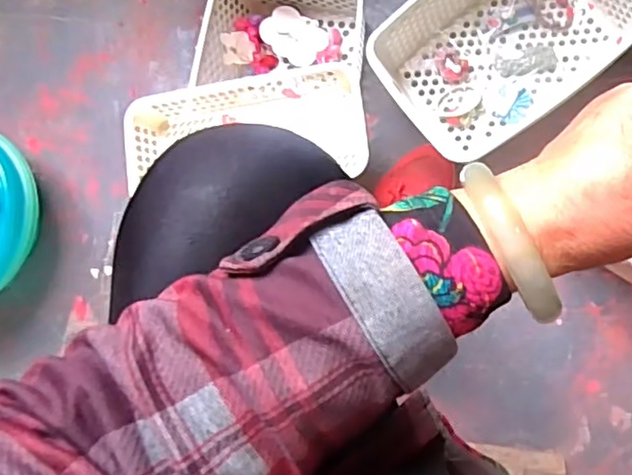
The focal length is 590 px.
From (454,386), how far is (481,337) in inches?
2.59

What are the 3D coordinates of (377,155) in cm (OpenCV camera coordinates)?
(8.1, -10.6, 74.7)

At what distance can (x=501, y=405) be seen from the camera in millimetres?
700

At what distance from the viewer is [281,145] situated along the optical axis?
0.33 m

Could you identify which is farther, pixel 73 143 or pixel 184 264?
pixel 73 143

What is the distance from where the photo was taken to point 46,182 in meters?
0.89

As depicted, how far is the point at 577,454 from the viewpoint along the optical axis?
680mm

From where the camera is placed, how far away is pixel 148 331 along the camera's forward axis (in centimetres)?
25.2

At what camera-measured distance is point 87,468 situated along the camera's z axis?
236 millimetres

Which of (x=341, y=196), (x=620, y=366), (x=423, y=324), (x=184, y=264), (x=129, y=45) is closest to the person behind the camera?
(x=423, y=324)

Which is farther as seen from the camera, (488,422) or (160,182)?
(488,422)

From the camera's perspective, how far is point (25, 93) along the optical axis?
2.936 feet

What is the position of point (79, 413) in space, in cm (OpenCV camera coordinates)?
(-8.4, 6.3, 24.1)

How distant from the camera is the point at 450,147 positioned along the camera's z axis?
2.367ft

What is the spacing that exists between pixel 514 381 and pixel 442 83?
1.248 feet

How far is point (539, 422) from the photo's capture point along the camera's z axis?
27.26 inches

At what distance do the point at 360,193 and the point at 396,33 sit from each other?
48.9 centimetres

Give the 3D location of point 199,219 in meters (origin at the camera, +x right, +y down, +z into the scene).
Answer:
(-0.054, -0.010, 0.295)

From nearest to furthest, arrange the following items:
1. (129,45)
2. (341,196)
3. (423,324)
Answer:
(423,324)
(341,196)
(129,45)

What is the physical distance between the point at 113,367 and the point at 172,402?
2.6 centimetres

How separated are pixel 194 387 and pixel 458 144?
0.55 metres

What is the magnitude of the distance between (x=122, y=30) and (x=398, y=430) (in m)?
0.73

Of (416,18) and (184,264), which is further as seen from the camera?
(416,18)
